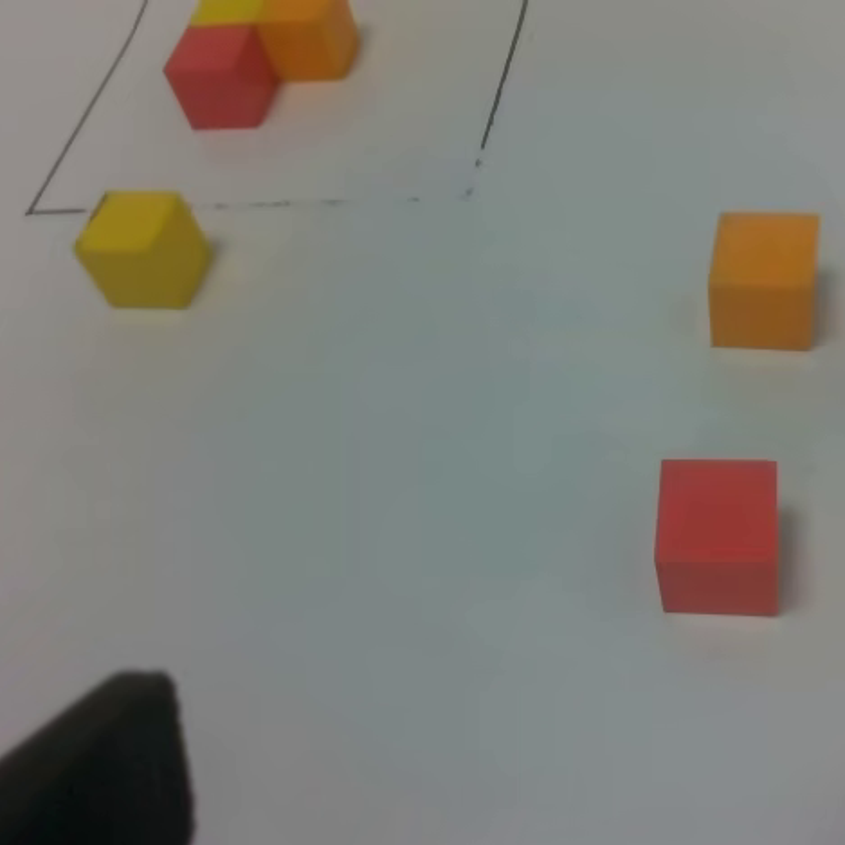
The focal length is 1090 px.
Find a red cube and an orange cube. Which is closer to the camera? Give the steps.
Red cube: pixel (717, 534), depth: about 36.6 cm
Orange cube: pixel (766, 278), depth: about 42.9 cm
Compare the depths: 36.6 < 42.9
Answer: red cube
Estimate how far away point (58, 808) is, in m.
0.092
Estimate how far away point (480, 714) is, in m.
0.379
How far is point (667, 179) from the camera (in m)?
0.534
